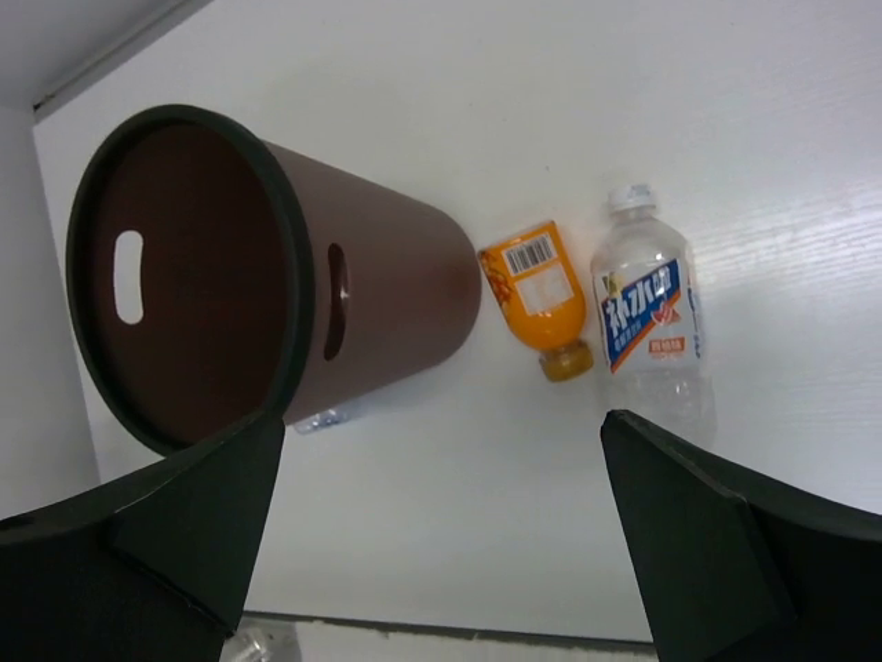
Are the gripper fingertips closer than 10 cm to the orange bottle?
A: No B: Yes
A: No
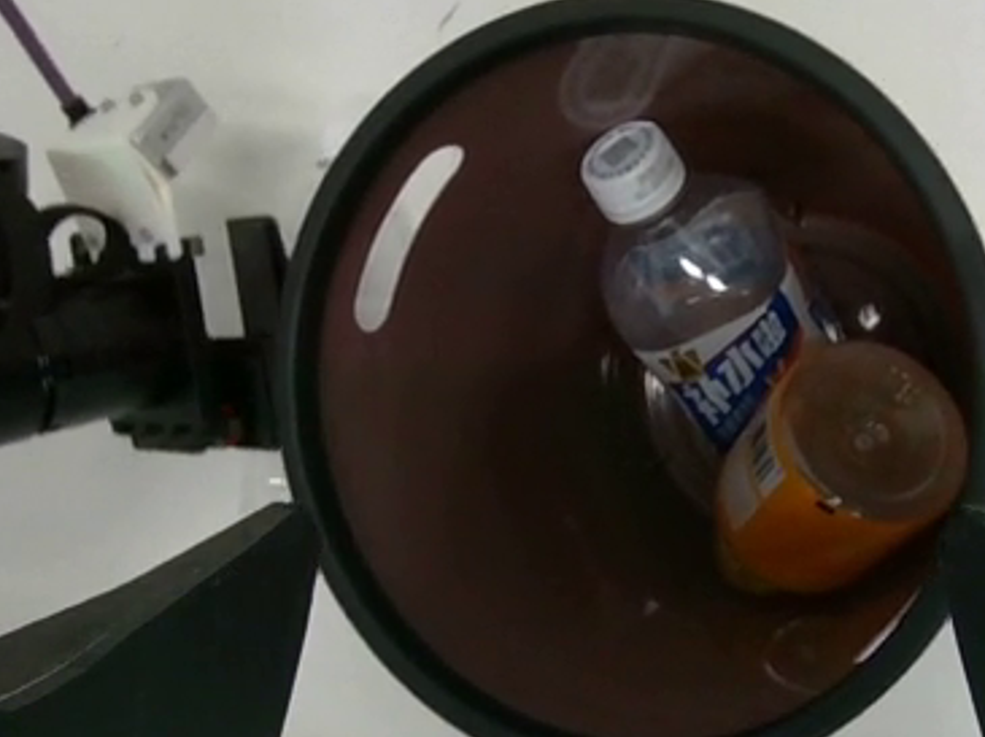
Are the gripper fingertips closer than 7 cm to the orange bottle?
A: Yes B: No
B: No
